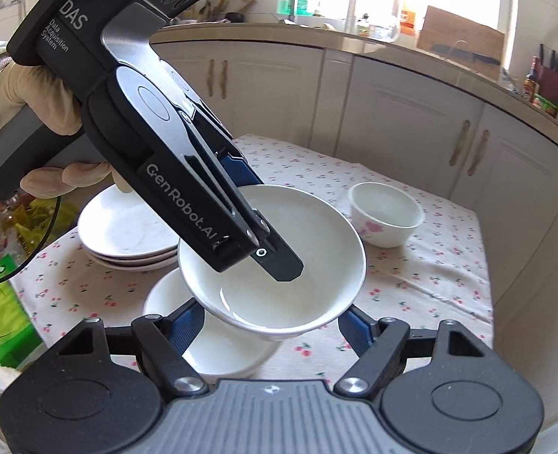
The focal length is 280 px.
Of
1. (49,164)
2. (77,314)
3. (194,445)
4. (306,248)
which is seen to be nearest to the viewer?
(194,445)

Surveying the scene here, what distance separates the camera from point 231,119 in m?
0.943

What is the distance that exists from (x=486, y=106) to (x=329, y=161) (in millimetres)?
476

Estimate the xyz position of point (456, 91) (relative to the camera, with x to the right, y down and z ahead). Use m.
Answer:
(0.468, -0.360, 0.562)

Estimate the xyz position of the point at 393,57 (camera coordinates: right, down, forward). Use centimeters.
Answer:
(28.9, -42.9, 56.9)

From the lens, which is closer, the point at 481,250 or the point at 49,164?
the point at 49,164

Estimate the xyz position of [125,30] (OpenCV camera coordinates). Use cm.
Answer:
(-6.6, -8.7, 8.6)

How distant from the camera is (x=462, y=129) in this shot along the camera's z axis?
23.85 inches

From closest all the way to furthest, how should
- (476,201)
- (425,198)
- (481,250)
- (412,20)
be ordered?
(481,250) → (425,198) → (476,201) → (412,20)

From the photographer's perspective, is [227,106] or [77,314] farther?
[227,106]

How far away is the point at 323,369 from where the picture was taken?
0.221 metres

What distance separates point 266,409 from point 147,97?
0.105m

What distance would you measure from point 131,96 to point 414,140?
781 millimetres

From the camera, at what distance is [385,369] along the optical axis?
0.205ft

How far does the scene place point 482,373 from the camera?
4.9cm

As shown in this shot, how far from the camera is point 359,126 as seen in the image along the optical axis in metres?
0.755

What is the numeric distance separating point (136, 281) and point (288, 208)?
20.0 centimetres

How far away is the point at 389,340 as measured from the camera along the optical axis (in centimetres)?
8.0

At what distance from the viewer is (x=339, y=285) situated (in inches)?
5.98

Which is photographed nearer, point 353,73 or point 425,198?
point 425,198

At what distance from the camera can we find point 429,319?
0.269 meters

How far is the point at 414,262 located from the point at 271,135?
2.287ft

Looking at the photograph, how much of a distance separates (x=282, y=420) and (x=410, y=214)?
382 mm
